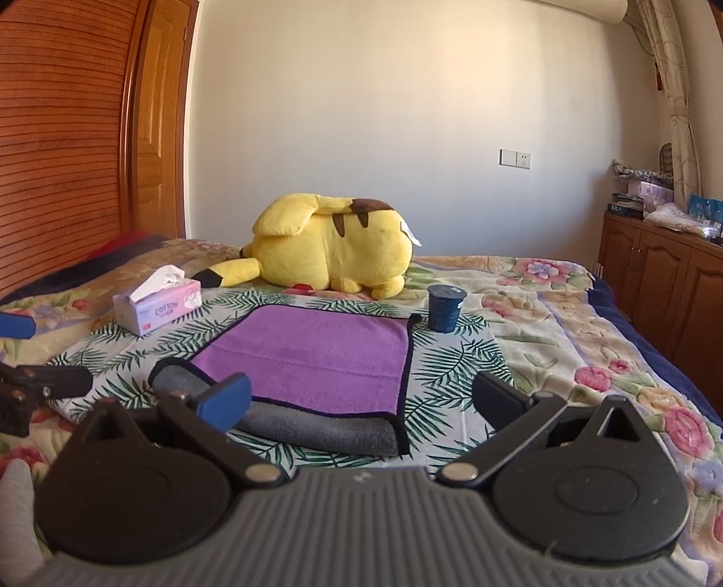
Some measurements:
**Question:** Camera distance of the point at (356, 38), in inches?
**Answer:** 55.7 inches

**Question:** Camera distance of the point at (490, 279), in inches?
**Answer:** 34.8 inches

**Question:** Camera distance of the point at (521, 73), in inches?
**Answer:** 52.4 inches

